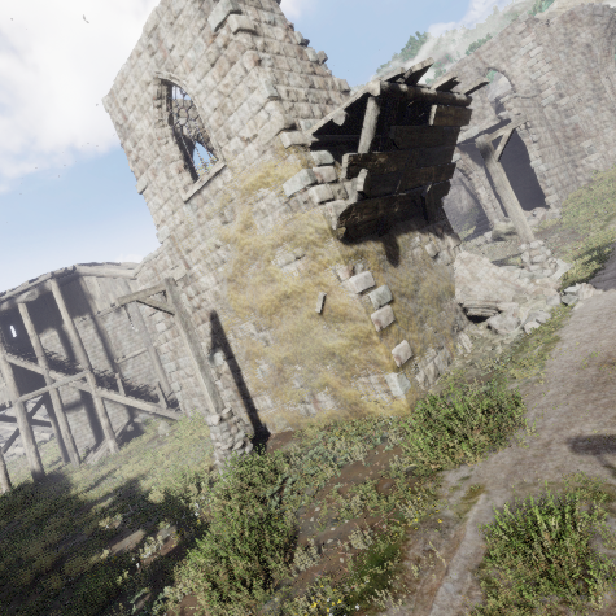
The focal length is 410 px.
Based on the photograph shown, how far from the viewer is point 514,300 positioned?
11.5 meters

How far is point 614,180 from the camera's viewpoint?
22.8m

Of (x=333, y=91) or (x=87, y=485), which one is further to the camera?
(x=87, y=485)

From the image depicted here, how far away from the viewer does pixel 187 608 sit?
6799 mm

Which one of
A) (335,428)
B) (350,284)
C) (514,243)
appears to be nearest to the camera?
(350,284)

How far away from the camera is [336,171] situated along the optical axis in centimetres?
947

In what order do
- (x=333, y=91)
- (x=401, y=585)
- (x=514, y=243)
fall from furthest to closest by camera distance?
(x=514, y=243) > (x=333, y=91) > (x=401, y=585)

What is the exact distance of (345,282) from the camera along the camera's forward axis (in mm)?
8777

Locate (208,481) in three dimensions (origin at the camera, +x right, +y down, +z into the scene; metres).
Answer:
(-2.76, 4.65, 11.46)

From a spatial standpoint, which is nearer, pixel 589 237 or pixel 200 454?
pixel 200 454

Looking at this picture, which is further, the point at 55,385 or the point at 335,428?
the point at 55,385

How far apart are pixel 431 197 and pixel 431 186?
1.49 ft

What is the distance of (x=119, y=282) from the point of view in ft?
73.7

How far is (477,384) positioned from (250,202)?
6.24 m

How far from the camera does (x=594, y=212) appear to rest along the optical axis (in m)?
17.9

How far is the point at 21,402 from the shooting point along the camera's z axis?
2139 cm

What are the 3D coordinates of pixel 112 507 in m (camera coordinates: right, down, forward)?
(-6.05, 6.07, 12.75)

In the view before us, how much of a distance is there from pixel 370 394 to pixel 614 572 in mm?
5560

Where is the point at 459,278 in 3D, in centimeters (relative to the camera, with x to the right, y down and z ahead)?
(420, -90, 1214)

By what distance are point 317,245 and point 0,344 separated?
2129 centimetres

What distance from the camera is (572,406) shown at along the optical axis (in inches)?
261

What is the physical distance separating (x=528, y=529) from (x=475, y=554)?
0.63 meters

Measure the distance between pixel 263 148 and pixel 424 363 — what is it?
19.8 ft
